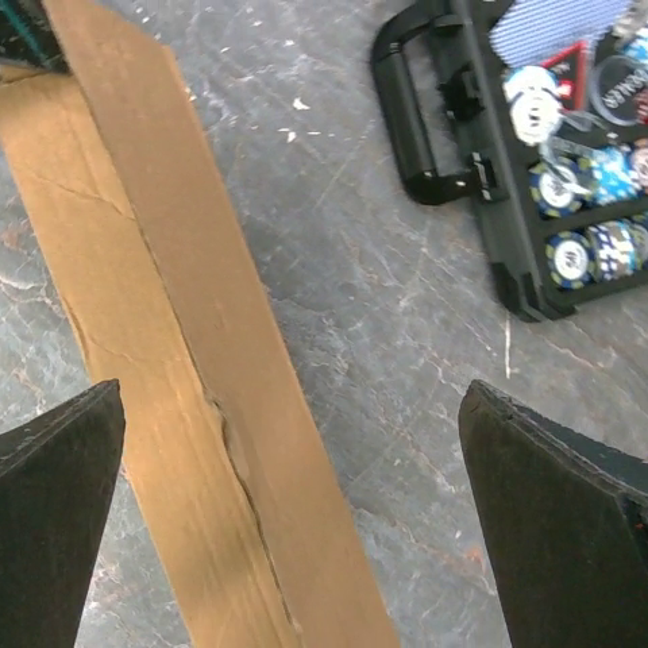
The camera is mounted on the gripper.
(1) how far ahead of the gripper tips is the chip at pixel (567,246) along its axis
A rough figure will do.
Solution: 22 cm.
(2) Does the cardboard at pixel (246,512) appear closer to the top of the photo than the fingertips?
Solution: No.
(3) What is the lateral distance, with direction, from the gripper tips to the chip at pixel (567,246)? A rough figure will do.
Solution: Right 19 cm.
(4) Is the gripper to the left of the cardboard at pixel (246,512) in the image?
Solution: No.
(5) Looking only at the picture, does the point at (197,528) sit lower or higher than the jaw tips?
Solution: Lower.
